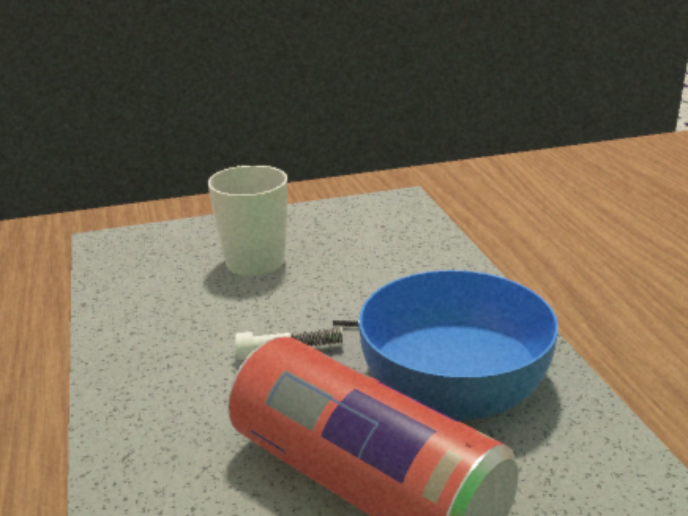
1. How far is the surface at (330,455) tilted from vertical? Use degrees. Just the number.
21
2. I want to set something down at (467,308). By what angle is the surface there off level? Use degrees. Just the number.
67
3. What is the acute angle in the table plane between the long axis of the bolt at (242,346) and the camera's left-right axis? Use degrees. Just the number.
8
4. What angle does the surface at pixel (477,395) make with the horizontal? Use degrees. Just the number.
83
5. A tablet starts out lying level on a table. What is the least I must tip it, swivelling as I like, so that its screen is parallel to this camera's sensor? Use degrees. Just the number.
62
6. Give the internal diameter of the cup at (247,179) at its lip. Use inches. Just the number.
2
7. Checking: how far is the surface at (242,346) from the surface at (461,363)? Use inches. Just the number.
5
